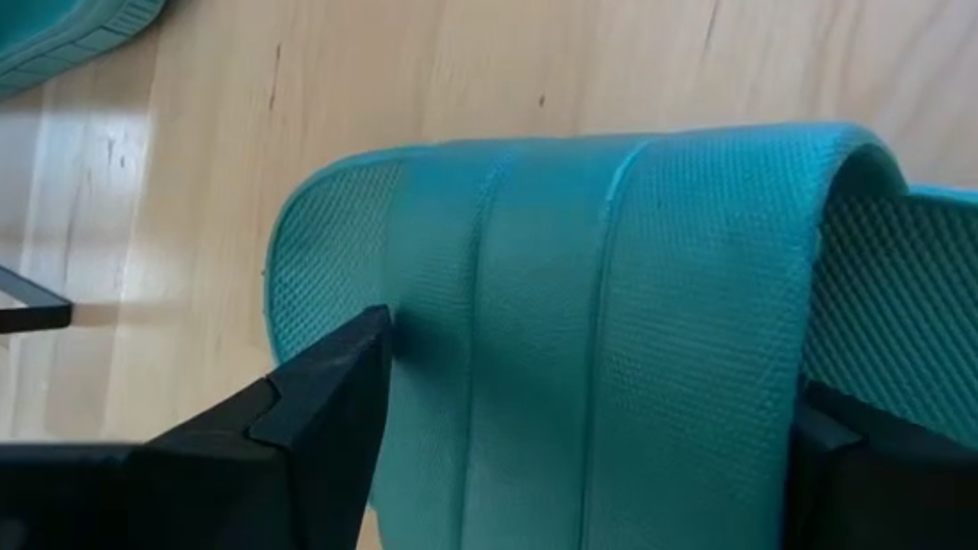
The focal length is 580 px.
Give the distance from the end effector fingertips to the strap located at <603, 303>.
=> 3.0 cm
